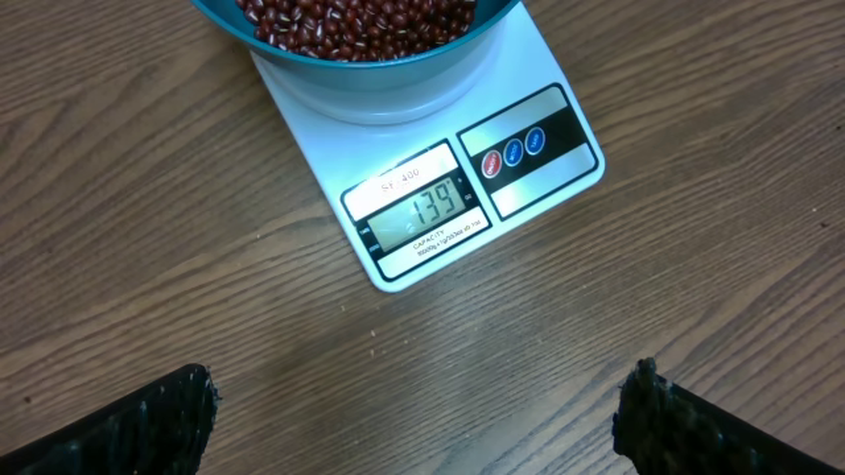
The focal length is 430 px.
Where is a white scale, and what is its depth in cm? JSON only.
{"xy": [444, 158], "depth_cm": 23.7}
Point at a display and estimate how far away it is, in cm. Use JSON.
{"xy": [432, 205], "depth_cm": 23.7}
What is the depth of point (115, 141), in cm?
24.9
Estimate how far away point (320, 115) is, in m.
0.233
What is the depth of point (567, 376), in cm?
25.1
